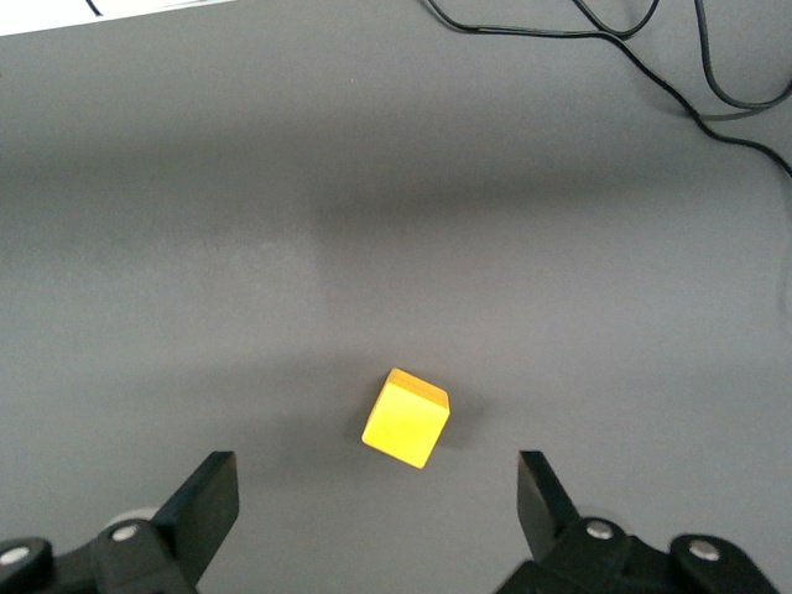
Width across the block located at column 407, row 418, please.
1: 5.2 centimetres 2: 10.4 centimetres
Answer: 1: 5.2 centimetres
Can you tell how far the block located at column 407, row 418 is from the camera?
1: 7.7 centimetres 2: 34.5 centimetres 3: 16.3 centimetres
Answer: 2: 34.5 centimetres
